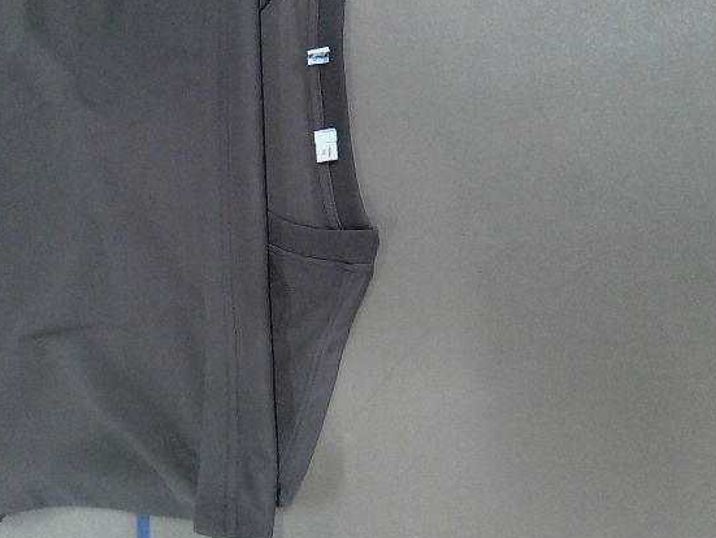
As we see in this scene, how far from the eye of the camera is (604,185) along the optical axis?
29.1 cm

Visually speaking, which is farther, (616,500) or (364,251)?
(364,251)

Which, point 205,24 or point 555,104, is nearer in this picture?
point 555,104

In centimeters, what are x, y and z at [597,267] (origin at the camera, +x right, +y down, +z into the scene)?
(11.3, -0.1, 28.9)

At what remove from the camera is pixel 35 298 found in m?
0.407

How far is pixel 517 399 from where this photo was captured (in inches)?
11.68

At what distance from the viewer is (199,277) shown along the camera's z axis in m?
0.362

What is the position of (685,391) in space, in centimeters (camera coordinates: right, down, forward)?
(14.5, 5.5, 27.2)

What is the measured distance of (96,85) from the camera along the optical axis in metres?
0.405

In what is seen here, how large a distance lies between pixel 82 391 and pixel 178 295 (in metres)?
0.095

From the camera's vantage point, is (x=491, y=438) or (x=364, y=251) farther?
(x=364, y=251)

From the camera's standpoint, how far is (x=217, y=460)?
1.119ft

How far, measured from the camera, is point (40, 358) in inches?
15.78

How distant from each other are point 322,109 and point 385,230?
0.264 feet

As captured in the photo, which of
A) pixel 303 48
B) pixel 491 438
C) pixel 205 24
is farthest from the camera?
pixel 205 24

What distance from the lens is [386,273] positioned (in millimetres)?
325

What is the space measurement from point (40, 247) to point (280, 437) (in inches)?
8.70

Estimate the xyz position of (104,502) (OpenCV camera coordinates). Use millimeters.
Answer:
(-158, 145, 371)

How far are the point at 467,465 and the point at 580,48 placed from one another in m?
0.214

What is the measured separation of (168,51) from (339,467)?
0.920ft

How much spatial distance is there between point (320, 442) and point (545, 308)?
0.139m

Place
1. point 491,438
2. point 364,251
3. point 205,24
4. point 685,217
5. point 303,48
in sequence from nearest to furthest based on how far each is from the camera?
point 685,217
point 491,438
point 364,251
point 303,48
point 205,24

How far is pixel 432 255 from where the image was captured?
0.317m
